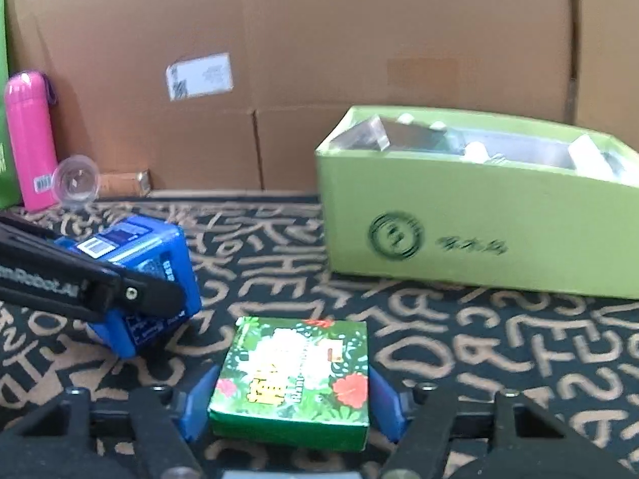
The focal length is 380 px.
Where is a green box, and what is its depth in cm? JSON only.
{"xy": [497, 233], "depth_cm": 19.4}
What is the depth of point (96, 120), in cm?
41.4
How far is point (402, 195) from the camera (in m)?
0.207
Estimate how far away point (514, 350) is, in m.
0.179
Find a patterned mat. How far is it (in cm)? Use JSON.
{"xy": [492, 355], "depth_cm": 17.9}
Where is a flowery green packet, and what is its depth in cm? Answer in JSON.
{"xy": [297, 375], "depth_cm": 12.1}
